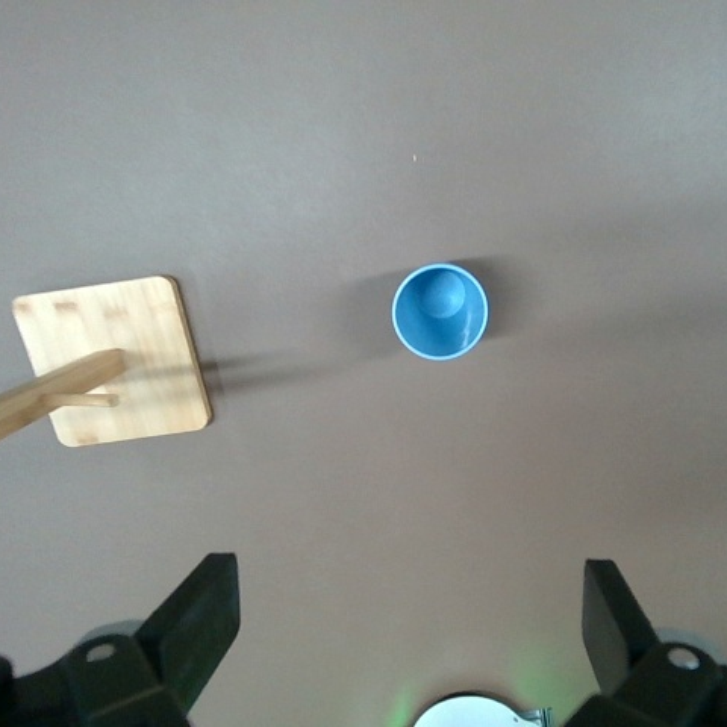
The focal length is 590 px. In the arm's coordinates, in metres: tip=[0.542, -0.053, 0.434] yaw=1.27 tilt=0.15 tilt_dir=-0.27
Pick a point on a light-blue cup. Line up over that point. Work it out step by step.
Light-blue cup: pixel (438, 302)
Going straight down, the gripper lands at: (434, 340)
Offset right in the picture ≈ 0.003 m
Offset up in the picture ≈ 0.029 m
Picture right, in the arm's axes = (cos(yaw), sin(yaw)) = (cos(1.27), sin(1.27)) = (0.296, 0.955)
Picture up, in the arm's axes = (-sin(yaw), cos(yaw)) = (-0.955, 0.296)
Move = offset right * picture right + offset up * picture up = 0.003 * (0.296, 0.955) + 0.029 * (-0.955, 0.296) = (-0.027, 0.011) m
New position = tip + move = (0.542, -0.053) + (-0.027, 0.011) = (0.515, -0.042) m
Length of the move = sqrt((-0.027)^2 + 0.011^2) = 0.029 m
Already lined up (within 0.02 m)? 0.029 >= 0.02, so no
